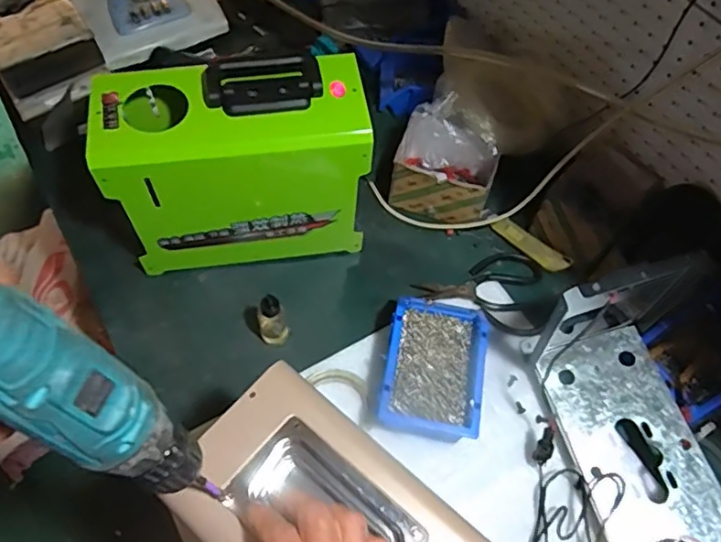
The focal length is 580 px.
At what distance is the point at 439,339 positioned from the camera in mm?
733

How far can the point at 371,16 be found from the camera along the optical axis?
103.6cm

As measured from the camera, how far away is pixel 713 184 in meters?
0.746

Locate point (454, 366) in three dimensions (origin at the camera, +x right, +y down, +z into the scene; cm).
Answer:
(11.5, 11.7, 71.4)

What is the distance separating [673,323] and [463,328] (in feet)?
0.889

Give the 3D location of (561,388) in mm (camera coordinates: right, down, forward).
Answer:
(244, 143, 709)

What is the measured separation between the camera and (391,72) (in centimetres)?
100.7

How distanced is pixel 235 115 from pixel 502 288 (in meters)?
0.423

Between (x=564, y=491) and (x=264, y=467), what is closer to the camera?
(x=264, y=467)

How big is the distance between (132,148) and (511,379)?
530mm

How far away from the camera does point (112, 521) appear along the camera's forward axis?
1.283 meters

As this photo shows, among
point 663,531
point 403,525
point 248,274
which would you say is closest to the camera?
point 403,525

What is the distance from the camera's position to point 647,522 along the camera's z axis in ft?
2.069

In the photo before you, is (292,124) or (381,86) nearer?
(292,124)

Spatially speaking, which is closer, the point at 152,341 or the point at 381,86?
the point at 152,341

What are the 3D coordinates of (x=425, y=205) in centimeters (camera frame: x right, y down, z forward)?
(9.7, -9.7, 86.4)

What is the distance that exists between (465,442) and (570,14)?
2.004 feet

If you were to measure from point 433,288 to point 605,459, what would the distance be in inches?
11.74

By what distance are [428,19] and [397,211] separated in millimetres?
398

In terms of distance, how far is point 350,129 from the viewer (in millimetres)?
644

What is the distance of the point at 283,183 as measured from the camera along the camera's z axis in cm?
84.5

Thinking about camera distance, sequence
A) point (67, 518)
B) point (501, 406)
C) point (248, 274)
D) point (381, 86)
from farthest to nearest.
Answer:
point (67, 518), point (381, 86), point (248, 274), point (501, 406)

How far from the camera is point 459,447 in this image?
27.96 inches
